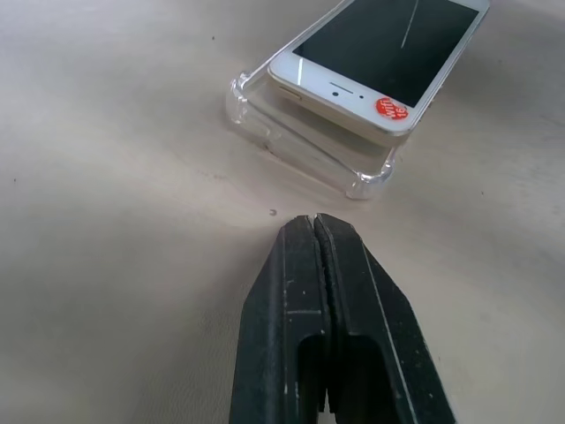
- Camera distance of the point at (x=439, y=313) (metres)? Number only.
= 0.089
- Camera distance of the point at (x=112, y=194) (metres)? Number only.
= 0.099
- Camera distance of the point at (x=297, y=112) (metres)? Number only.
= 0.117
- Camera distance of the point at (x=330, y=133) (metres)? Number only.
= 0.116
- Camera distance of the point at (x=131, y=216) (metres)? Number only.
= 0.096
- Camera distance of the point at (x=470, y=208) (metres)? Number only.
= 0.109
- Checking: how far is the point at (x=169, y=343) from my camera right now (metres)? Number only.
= 0.079
